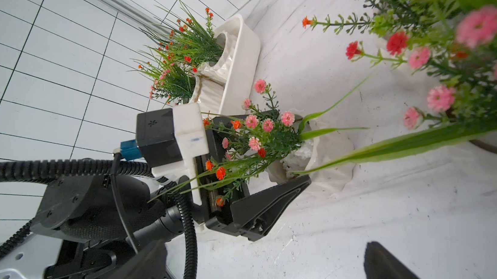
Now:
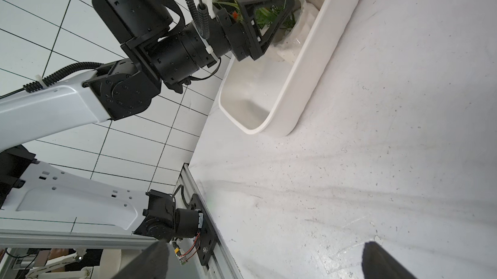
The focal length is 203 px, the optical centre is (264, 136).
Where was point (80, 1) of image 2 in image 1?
[12, 102]
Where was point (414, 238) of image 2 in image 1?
[313, 227]
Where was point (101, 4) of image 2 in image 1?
moved
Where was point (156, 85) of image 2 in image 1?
moved
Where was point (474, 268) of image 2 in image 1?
[342, 233]
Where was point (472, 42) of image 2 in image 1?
[316, 91]
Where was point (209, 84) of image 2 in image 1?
hidden
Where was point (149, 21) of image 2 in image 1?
moved
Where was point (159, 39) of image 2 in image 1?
moved
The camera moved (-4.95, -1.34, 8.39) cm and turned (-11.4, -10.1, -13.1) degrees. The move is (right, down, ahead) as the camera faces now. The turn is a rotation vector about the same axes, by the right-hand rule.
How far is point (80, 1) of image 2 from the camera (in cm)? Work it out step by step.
In image 1: (12, 102)
Lens distortion: small, but non-square pixels can throw off triangulation
Depth ≈ 53.4 cm
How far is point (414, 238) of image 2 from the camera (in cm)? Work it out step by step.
In image 1: (313, 227)
Lens distortion: small, but non-square pixels can throw off triangulation
Depth ≈ 18.9 cm
